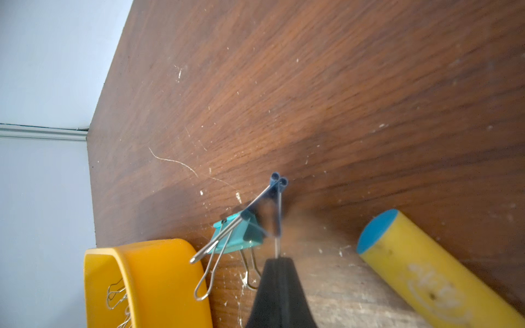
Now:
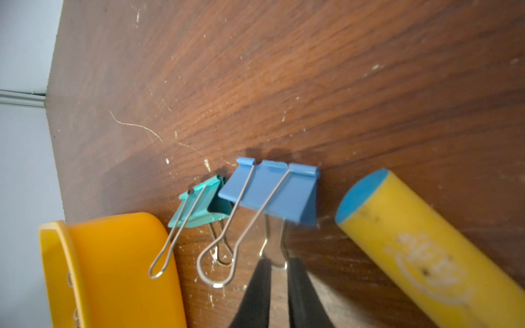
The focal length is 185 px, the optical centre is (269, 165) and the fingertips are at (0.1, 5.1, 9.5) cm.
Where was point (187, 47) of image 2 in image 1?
[222, 100]
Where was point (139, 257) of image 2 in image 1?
[177, 280]
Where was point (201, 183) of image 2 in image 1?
[234, 214]
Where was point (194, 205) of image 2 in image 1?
[230, 234]
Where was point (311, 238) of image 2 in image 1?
[335, 265]
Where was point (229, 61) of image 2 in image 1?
[259, 114]
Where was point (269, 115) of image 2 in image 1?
[294, 158]
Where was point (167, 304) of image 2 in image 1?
[200, 326]
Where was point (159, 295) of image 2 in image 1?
[193, 318]
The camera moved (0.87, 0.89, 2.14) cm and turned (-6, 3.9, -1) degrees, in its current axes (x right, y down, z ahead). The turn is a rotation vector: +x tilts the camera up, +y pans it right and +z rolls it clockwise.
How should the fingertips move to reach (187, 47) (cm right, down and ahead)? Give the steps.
In image 1: (222, 100)
Lens distortion: small, but non-square pixels can throw off triangulation
Depth ≈ 14.0 cm
Right of the camera ≈ -6.3 cm
Down from the camera ≈ -8.4 cm
From the fingertips = (right, down, depth) - fingertips = (-6.3, -8.4, 14.0) - (0.1, 5.1, 9.5) = (-6.4, -13.5, 4.5) cm
Between the fingers? no
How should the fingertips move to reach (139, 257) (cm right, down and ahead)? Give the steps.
In image 1: (177, 280)
Lens distortion: small
Without the rotation = (177, 280) rotated by (6, -3.9, 1) degrees = (165, 257)
Shift in x = 165 - 139 = 26 px
Pixels from centre = 165 - 269 = -104 px
Depth = (focal length × move right - pixels from centre × move ahead) / shift = (185 × 0.87 - (-104) × 2.14) / 26 = (160.95 - (-222.56)) / 26 = 383.51 / 26 = 14.8 cm
Right of the camera ≈ -10.5 cm
Down from the camera ≈ 6.9 cm
From the fingertips = (right, down, depth) - fingertips = (-10.5, 6.9, 14.8) - (0.1, 5.1, 9.5) = (-10.6, 1.8, 5.3) cm
Between the fingers? no
